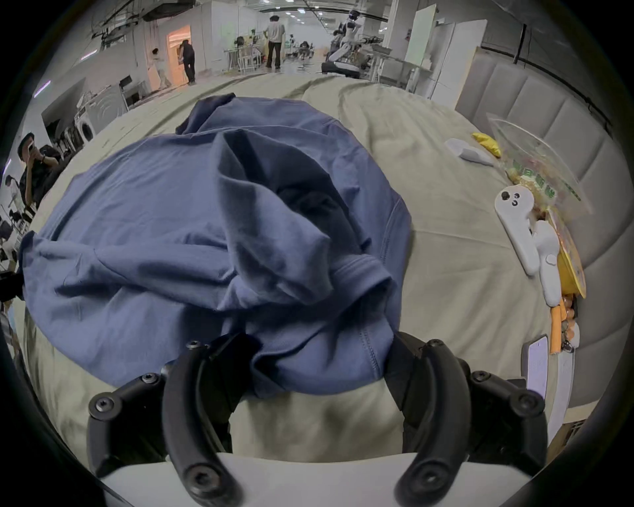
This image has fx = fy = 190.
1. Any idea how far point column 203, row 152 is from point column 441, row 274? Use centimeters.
Measured point to point, point column 203, row 152 and point column 441, row 274 are 27.4 cm apart.
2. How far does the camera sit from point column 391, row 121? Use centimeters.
The distance between the lens and point column 391, row 121 is 25.9 cm.
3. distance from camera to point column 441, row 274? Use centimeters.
The distance from the camera to point column 441, row 274 comes out to 12.5 cm.
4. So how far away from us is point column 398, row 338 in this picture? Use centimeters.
Looking through the camera, point column 398, row 338 is about 9.2 cm away.
